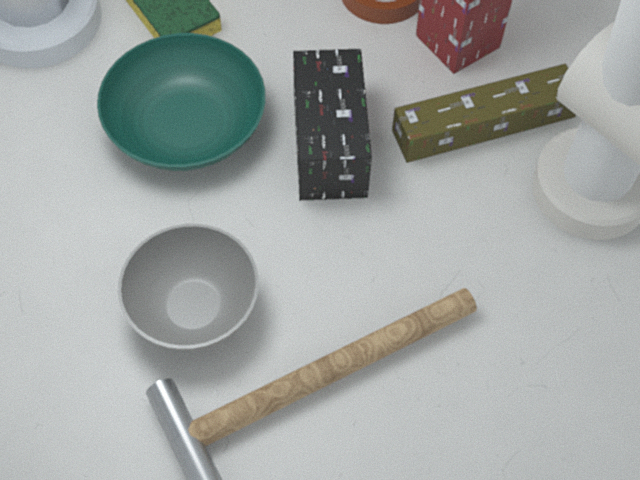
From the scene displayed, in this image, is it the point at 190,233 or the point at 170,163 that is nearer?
the point at 190,233

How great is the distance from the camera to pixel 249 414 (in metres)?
0.86

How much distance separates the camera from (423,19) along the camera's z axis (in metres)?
1.07

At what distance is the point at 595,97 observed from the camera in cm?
84.3

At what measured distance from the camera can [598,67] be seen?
83.6cm

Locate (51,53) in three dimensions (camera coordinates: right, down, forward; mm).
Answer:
(-285, -198, 1055)

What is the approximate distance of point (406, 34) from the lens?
1102 mm

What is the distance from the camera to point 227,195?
3.264 feet

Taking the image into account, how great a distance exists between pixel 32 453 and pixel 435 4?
1.938 feet

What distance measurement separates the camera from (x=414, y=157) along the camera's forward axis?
3.317ft

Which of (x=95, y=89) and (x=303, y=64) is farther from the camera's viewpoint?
(x=95, y=89)

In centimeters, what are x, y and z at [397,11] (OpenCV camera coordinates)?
(8.5, -25.1, 109.4)

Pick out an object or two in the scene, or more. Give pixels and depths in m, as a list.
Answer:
- hammer (290,385): 0.868 m

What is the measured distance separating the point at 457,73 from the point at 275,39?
0.666 feet

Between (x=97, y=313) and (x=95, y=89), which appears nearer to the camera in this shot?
(x=97, y=313)

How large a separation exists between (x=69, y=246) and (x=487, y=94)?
44.4 centimetres

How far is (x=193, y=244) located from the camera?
937 millimetres

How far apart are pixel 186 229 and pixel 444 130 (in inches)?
10.80
